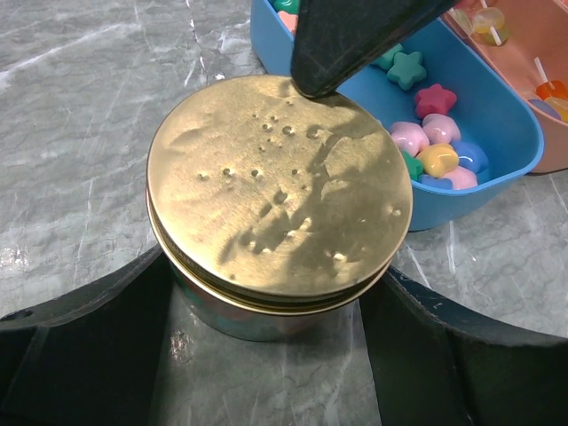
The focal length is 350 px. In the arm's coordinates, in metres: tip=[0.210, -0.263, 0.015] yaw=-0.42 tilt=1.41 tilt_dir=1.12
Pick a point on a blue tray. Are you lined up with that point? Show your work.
Blue tray: pixel (492, 117)
Going straight down, the gripper lands at: (269, 256)
Error right in the picture ≈ 0.120 m
Error up in the picture ≈ 0.087 m
Picture right, in the arm's axes = (cos(yaw), sin(yaw)) = (cos(-0.42), sin(-0.42)) = (0.913, -0.408)
Picture up, in the arm's axes = (-sin(yaw), cos(yaw)) = (0.408, 0.913)
Move = error right × picture right + error up × picture up = 0.120 × (0.913, -0.408) + 0.087 × (0.408, 0.913) = (0.145, 0.030) m
Target = tip + move = (0.210, -0.263) + (0.145, 0.030) = (0.355, -0.233) m
Distance to move = √(0.145² + 0.030²) = 0.148 m
Lined up (within 0.02 m)? 0.148 ≥ 0.02, so no
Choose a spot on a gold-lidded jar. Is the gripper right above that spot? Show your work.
Gold-lidded jar: pixel (279, 193)
Going straight down, the gripper lands at: (269, 256)
Error right in the picture ≈ -0.005 m (as if seen from straight overhead; perspective puts the point's pixel right of the landing spot)
Error up in the picture ≈ -0.003 m
Picture right, in the arm's axes = (cos(yaw), sin(yaw)) = (cos(-0.42), sin(-0.42)) = (0.913, -0.408)
Picture up, in the arm's axes = (-sin(yaw), cos(yaw)) = (0.408, 0.913)
Move = error right × picture right + error up × picture up = -0.005 × (0.913, -0.408) + (-0.003) × (0.408, 0.913) = (-0.006, -0.001) m
Target = tip + move = (0.210, -0.263) + (-0.006, -0.001) = (0.204, -0.264) m
Distance to move = √((-0.006)² + (-0.001)²) = 0.006 m
Lined up (within 0.02 m)? 0.006 < 0.02, so yes
